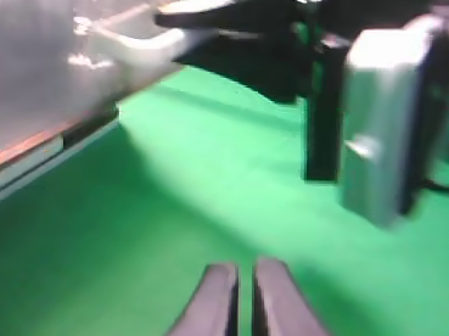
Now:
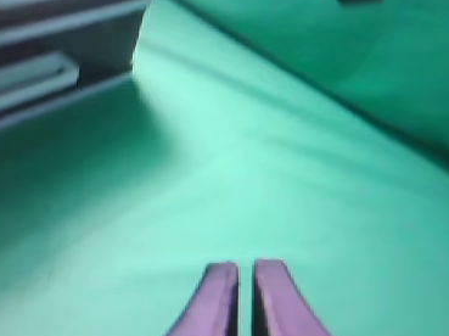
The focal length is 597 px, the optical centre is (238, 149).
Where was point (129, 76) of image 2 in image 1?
[116, 121]
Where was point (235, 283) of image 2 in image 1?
on the gripper
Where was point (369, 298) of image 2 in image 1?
[407, 332]
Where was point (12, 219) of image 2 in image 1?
[18, 317]
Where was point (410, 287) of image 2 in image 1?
[447, 310]
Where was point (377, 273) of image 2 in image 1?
[410, 300]
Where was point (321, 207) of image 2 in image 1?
[340, 235]
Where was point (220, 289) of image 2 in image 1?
on the gripper
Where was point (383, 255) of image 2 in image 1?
[413, 277]
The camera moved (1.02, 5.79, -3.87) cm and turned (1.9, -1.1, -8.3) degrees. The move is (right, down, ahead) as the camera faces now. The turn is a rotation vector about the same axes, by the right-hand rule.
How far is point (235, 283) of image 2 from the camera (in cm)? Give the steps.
Same point in image 1: it moves with the camera, so can't triangulate
Depth ≈ 10.6 cm
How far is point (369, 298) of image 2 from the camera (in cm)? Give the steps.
Same point in image 1: (407, 332)
Lens distortion: small
With the camera's turn undone = (407, 332) rotated by (-1.9, 1.1, 8.3) degrees = (391, 379)
Shift in y = 379 - 298 = 81 px
Pixels from centre = 379 - 149 = 230 px
Depth = (focal length * move down - pixels from centre * move ahead) / shift = (597 * 5.79 - 230 * (-3.87)) / 81 = (3456.63 - (-890.1)) / 81 = 4346.73 / 81 = 53.7 cm
